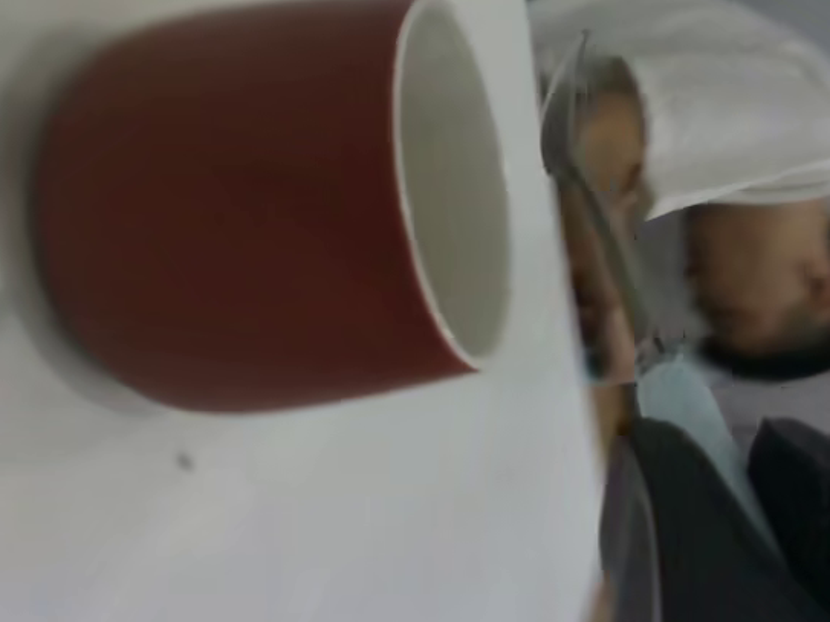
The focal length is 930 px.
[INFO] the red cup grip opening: 0.11 m
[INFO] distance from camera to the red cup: 0.17 m
